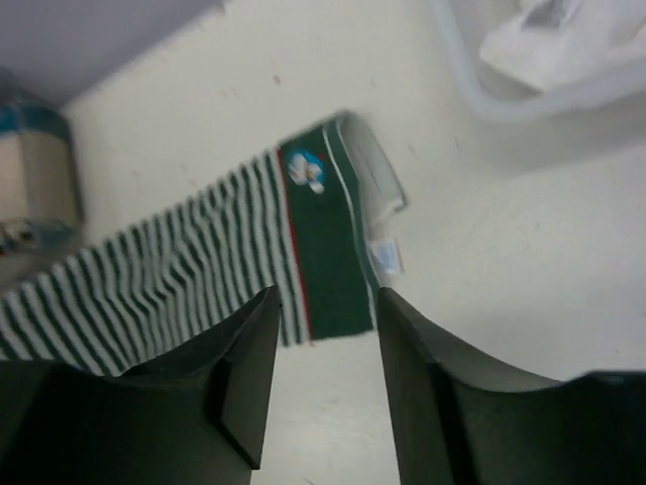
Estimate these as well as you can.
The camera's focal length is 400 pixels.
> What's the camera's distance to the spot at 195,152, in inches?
19.5 in
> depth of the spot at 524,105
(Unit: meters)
0.237 m
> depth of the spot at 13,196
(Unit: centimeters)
52.3 cm
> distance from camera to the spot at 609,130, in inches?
12.0 in
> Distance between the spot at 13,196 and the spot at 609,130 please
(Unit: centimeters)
67.6 cm
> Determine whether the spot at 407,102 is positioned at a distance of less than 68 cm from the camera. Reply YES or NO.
YES
